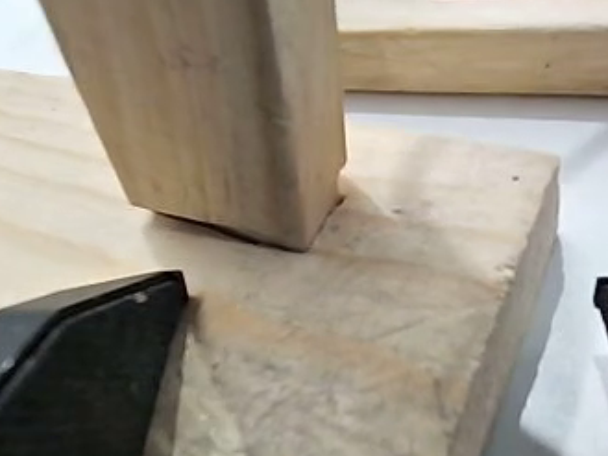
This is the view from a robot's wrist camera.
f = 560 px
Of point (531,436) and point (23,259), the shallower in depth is point (531,436).
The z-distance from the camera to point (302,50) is 8.7cm.
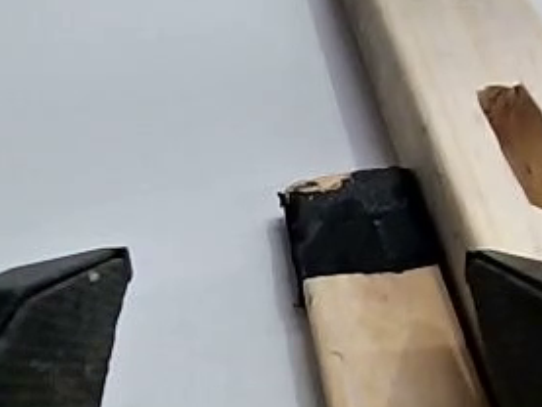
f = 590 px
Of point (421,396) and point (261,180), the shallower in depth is point (421,396).
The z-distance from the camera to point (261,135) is 14.0cm.
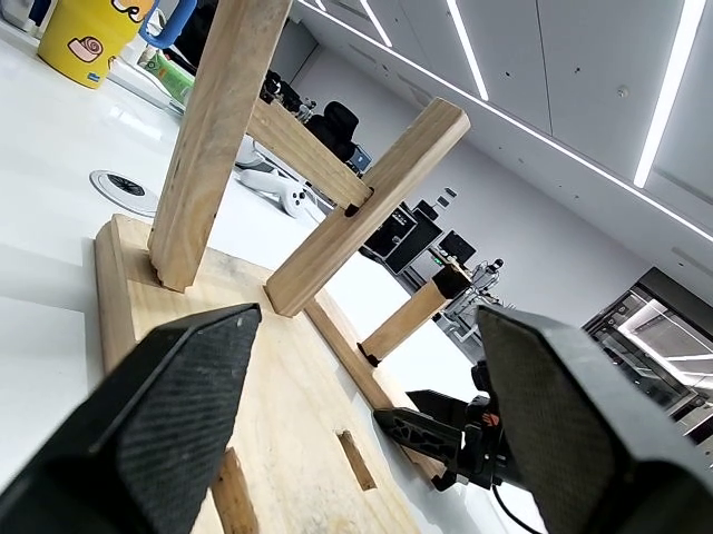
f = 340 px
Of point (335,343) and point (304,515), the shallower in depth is point (304,515).
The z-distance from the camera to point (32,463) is 4.1cm.
